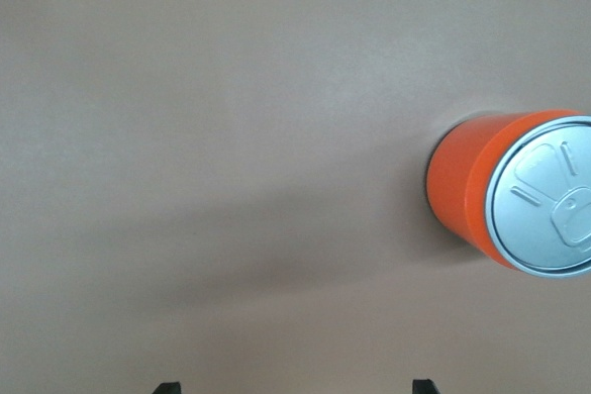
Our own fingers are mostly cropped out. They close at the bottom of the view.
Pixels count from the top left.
Query: From where this photo was taken, how far away is the can in metres?
Result: 0.386
Query: Operator question: how far should I jog the arm left/right and up/down to center on the can in metres? Count right and up as positive.
Result: 0.228, 0.090
